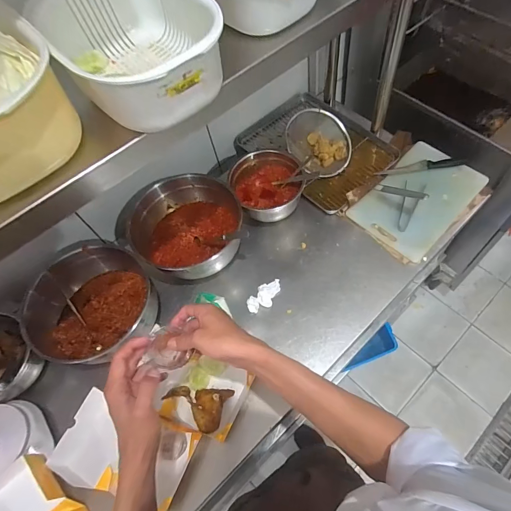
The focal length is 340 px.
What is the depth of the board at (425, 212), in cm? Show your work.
Endpoints: (384, 247), (467, 166)
True span ≈ 31.2 cm
Span in the image = √((467 − 384)² + (247 − 166)²) = 116 px
Depth = focal length × true span / span in the image = 340 × 31.2 / 116 = 91.4 cm
